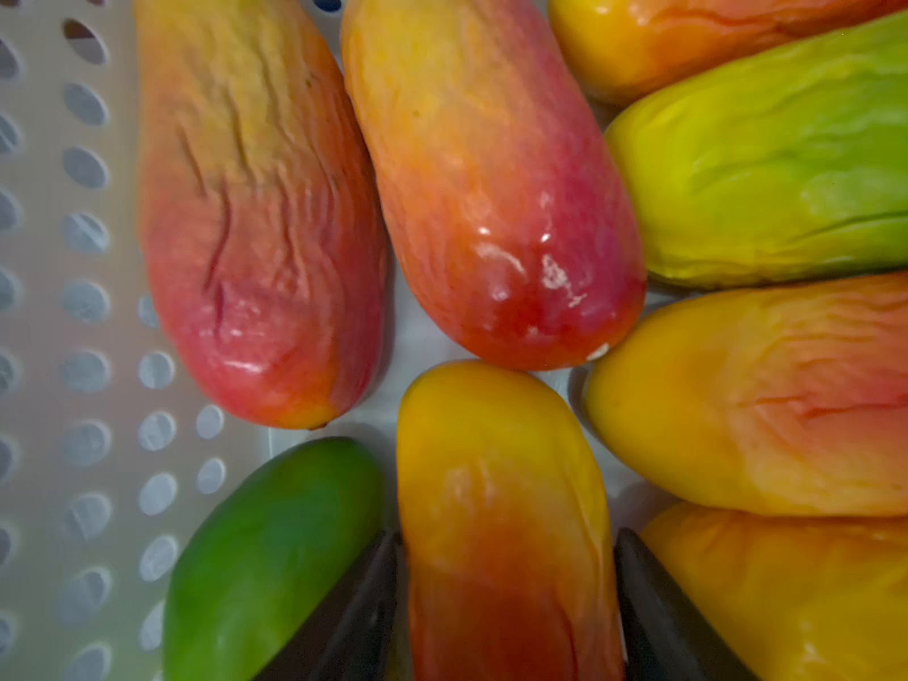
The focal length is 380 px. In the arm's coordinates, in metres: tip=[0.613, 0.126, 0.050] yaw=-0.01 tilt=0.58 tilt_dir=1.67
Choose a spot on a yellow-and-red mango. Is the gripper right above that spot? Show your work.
Yellow-and-red mango: at (497, 473)
Spot straight below the gripper: (509, 550)
Offset right in the image ≈ -0.001 m
Offset up in the image ≈ 0.021 m
Image right, in the arm's axes = (cos(yaw), sin(yaw)) = (cos(-0.01), sin(-0.01)) = (1.000, -0.010)
Image up, in the arm's axes = (-sin(yaw), cos(yaw)) = (0.010, 1.000)
Move = offset right × image right + offset up × image up = -0.001 × (1.000, -0.010) + 0.021 × (0.010, 1.000) = (-0.001, 0.021) m
New position = tip + move = (0.613, 0.126) + (-0.001, 0.021) = (0.612, 0.147) m
Length of the move = √((-0.001)² + 0.021²) = 0.021 m
Lined up (within 0.02 m)? 0.021 ≥ 0.02, so no
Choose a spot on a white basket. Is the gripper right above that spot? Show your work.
White basket: at (83, 378)
Spot straight below the gripper: (509, 550)
Offset right in the image ≈ -0.093 m
Offset up in the image ≈ 0.038 m
Image right, in the arm's axes = (cos(yaw), sin(yaw)) = (cos(-0.01), sin(-0.01)) = (1.000, -0.010)
Image up, in the arm's axes = (-sin(yaw), cos(yaw)) = (0.010, 1.000)
Move = offset right × image right + offset up × image up = -0.093 × (1.000, -0.010) + 0.038 × (0.010, 1.000) = (-0.093, 0.039) m
New position = tip + move = (0.613, 0.126) + (-0.093, 0.039) = (0.520, 0.165) m
Length of the move = √((-0.093)² + 0.039²) = 0.101 m
Lined up (within 0.02 m)? 0.101 ≥ 0.02, so no
